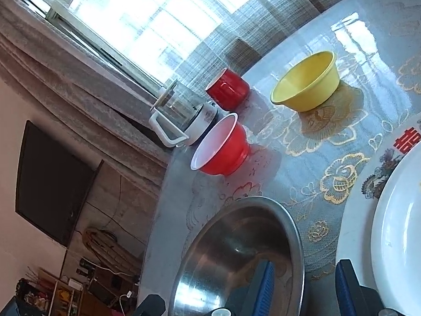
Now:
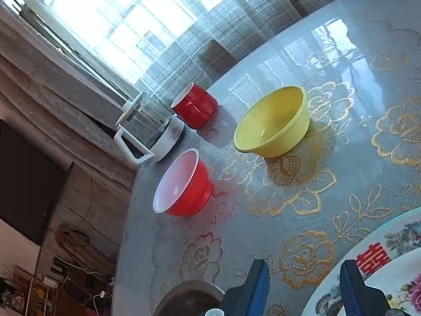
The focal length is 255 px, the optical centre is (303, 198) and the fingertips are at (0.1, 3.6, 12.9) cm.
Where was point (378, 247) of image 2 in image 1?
[413, 131]
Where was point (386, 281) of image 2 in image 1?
out of view
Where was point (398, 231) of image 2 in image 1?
out of view
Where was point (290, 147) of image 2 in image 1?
[323, 100]
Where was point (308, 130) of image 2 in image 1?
[339, 85]
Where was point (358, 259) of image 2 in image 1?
[397, 143]
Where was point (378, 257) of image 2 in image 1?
[414, 139]
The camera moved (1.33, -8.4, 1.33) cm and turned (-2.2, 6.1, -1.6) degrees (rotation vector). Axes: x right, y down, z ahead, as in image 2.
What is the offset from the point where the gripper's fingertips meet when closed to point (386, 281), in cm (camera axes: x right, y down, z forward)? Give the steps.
Same point in image 1: out of view, so can't triangulate
Depth ≈ 14.6 cm
Right of the camera ≈ 5.1 cm
Down from the camera ≈ 5.1 cm
Offset = (right, down, depth) − fingertips = (5.1, 5.1, 14.6) − (0.1, 3.6, 12.9) = (5.0, 1.5, 1.7) cm
Between the fingers? no
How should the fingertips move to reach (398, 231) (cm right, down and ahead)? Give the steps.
Same point in image 1: out of view, so can't triangulate
Depth ≈ 15.4 cm
Right of the camera ≈ 6.0 cm
Down from the camera ≈ 2.1 cm
Offset = (right, down, depth) − fingertips = (6.0, 2.1, 15.4) − (0.1, 3.6, 12.9) = (5.9, -1.5, 2.5) cm
Between the fingers? no
